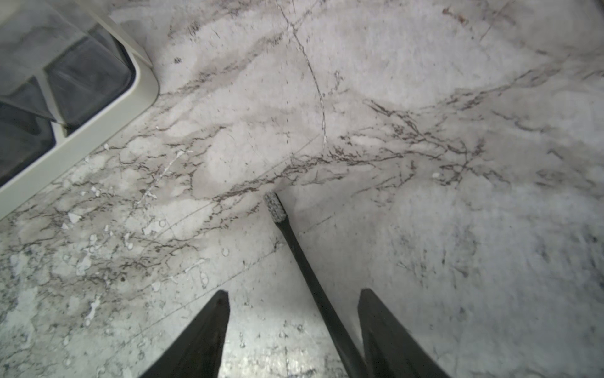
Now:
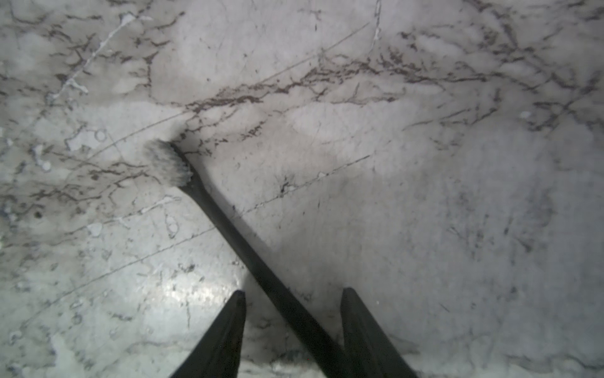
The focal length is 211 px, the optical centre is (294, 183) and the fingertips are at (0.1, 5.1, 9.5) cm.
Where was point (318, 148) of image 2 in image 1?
[296, 215]
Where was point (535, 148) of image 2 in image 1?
[449, 197]
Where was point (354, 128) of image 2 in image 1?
[318, 199]
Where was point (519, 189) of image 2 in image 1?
[445, 228]
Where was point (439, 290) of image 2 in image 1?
[400, 315]
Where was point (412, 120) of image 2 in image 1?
[356, 189]
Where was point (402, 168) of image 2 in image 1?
[355, 222]
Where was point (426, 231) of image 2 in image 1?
[380, 267]
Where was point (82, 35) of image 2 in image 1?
[155, 165]
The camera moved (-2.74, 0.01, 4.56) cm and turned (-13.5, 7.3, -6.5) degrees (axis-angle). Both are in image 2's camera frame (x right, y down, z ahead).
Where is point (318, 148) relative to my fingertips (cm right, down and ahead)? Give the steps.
Match in image 1: (296, 215)
Lens distortion: small
Corrected for the turn = (296, 215) rotated by (13.5, -7.3, 6.5) degrees = (268, 164)
Disparity in x = 268 - 318 = -50 px
Pixels from centre = 268 - 294 = -26 px
Depth = (focal length × move right - pixels from centre × move ahead) / disparity = (211 × (-2.74) - (-26) × 4.56) / (-50) = (-578.14 - (-118.56)) / (-50) = -459.58 / (-50) = 9.2 cm
Right of the camera = (x - centre x) × depth / focal length = (318 - 294) × 9.2 / 211 = 1.0 cm
Down from the camera = (y - centre y) × depth / focal length = (148 - 183) × 9.2 / 211 = -1.5 cm
From the fingertips = (right, down, depth) - fingertips = (1.0, -1.5, 9.2) - (0.1, 5.1, 9.5) = (0.9, -6.6, -0.3) cm
Would closing now pinch that exact spot? no
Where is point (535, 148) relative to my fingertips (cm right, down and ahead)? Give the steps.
Match in image 1: (449, 197)
Lens distortion: small
Corrected for the turn = (449, 197) rotated by (13.5, -7.3, 6.5) degrees = (412, 163)
Disparity in x = 412 - 535 = -123 px
Pixels from centre = 412 - 294 = 118 px
Depth = (focal length × move right - pixels from centre × move ahead) / disparity = (211 × (-2.74) - 118 × 4.56) / (-123) = (-578.14 - 538.08) / (-123) = -1116.22 / (-123) = 9.1 cm
Right of the camera = (x - centre x) × depth / focal length = (535 - 294) × 9.1 / 211 = 10.4 cm
Down from the camera = (y - centre y) × depth / focal length = (148 - 183) × 9.1 / 211 = -1.5 cm
From the fingertips = (right, down, depth) - fingertips = (10.4, -1.5, 9.1) - (0.1, 5.1, 9.5) = (10.3, -6.6, -0.4) cm
Would closing now pinch that exact spot? no
